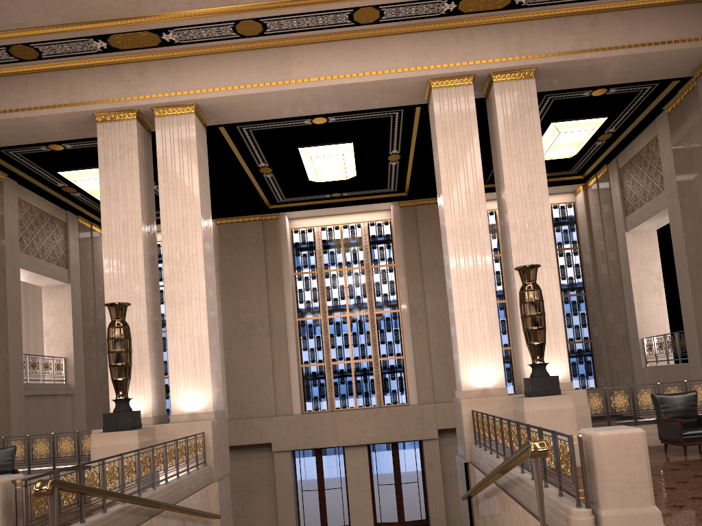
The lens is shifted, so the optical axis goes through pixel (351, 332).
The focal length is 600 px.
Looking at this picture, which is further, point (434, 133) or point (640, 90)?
point (640, 90)

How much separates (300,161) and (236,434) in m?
7.34

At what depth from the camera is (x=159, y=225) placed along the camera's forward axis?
1723cm

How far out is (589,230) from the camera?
1656cm

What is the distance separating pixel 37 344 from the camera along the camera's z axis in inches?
698

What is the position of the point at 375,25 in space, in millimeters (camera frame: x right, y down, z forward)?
(404, -5096, 10030)

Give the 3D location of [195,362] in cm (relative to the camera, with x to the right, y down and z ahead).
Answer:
(-256, 50, 997)

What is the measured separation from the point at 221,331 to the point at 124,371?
326 inches

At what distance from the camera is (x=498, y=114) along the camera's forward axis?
1010 centimetres

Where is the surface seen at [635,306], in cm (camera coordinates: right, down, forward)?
(680, -62, 1442)

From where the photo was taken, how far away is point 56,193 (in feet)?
47.3

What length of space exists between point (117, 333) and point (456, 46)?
7120mm

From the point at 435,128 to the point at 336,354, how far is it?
839 cm

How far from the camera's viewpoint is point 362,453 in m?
16.2

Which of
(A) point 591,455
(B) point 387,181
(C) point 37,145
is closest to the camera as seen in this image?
(A) point 591,455

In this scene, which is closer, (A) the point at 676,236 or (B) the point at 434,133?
(B) the point at 434,133

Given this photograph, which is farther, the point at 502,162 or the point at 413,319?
the point at 413,319

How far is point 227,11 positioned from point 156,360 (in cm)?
573

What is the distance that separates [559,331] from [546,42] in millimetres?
4799

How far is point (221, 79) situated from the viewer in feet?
33.5

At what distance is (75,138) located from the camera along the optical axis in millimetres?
11266

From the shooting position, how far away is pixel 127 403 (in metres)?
8.65

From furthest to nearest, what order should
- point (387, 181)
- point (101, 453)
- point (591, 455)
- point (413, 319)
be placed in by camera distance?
point (413, 319), point (387, 181), point (101, 453), point (591, 455)
